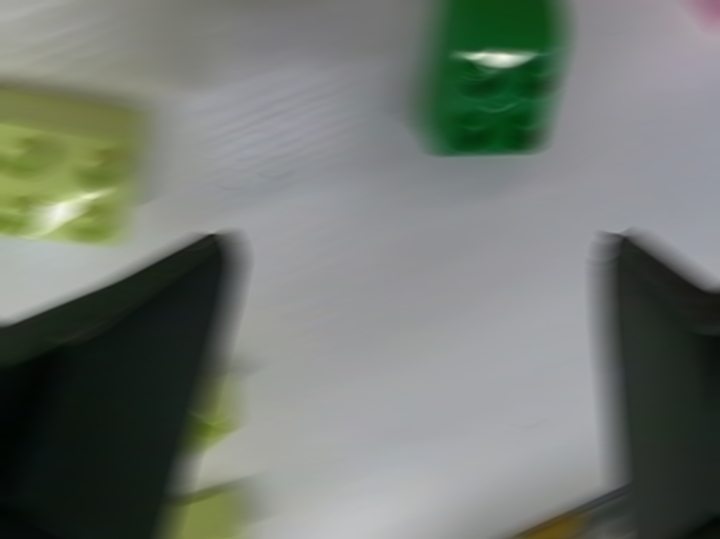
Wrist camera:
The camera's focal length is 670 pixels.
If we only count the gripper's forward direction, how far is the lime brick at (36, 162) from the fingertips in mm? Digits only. 18
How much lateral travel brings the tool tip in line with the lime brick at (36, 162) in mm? 84 to the left
